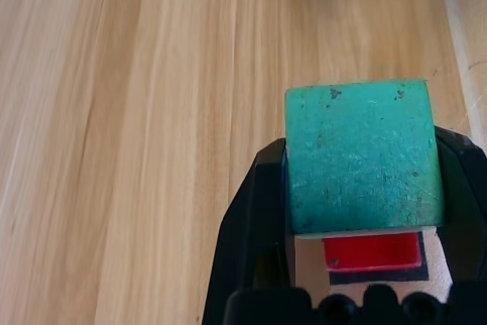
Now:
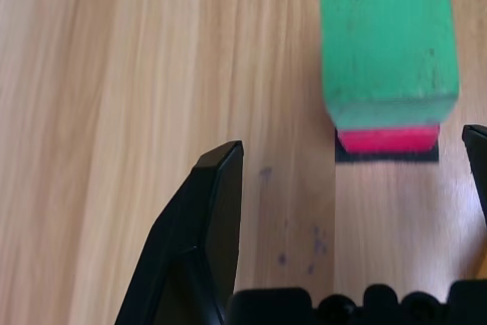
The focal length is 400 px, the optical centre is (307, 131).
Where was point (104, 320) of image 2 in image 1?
out of view
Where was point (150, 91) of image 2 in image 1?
[153, 218]
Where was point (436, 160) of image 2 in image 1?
[426, 277]
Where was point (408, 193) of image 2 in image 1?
hidden
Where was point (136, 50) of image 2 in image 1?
[140, 179]
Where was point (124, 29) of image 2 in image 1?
[128, 159]
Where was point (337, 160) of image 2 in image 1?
[332, 282]
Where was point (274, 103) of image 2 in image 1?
hidden
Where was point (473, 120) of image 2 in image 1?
hidden
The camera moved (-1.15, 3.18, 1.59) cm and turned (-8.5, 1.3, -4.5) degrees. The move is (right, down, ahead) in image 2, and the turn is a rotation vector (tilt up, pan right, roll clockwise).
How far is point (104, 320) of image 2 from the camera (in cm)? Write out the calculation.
Same point in image 1: out of view, so can't triangulate
Depth ≈ 19.9 cm
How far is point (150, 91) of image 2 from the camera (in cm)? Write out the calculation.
Same point in image 1: (153, 218)
Lens distortion: small
With the camera's turn undone = (153, 218) rotated by (8.5, -1.3, 4.5) degrees = (141, 145)
Disparity in y = 145 − 91 = 54 px
Pixels from centre = 145 − 131 = 14 px
Depth = (focal length × move down − pixels from centre × move ahead) / disparity = (400 × 3.18 − 14 × 1.59) / 54 = (1272 − 22.26) / 54 = 1249.74 / 54 = 23.1 cm
